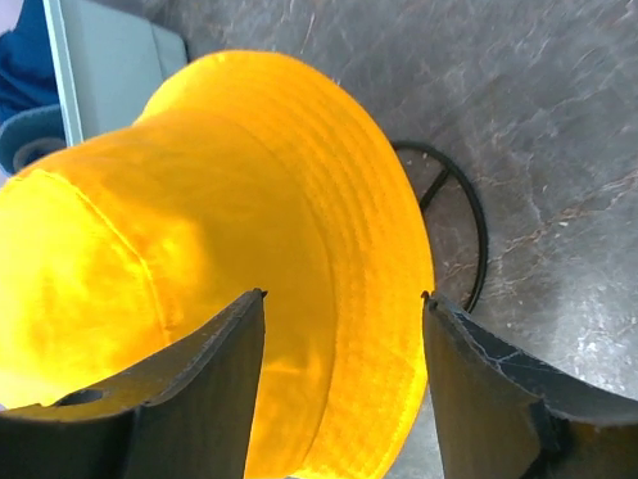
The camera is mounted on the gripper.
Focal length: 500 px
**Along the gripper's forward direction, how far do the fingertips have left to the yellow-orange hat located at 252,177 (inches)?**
3.1

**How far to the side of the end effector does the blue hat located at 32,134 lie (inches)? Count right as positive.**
-10.6

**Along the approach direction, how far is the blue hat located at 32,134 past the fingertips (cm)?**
26.9

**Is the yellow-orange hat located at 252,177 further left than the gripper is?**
yes

